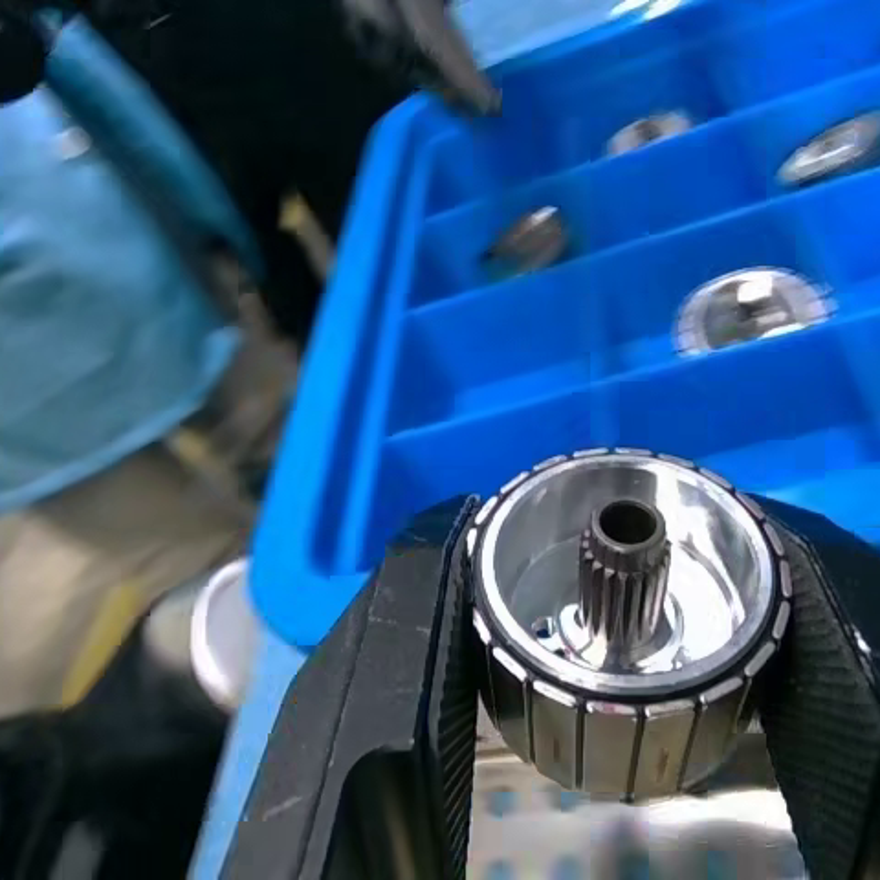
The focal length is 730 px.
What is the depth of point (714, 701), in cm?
6.9
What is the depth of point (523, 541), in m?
0.08
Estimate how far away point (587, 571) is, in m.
0.08
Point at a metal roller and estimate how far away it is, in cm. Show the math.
Pixel: (620, 622)
Opposite edges: (618, 451), (650, 798)
Apparent span = sqrt((650 - 618)^2 + (798 - 451)^2) = 348 px
Physical span ≈ 4.0 cm
Depth = focal length * physical span / apparent span = 730 * 4.0 / 348 = 8.4 cm
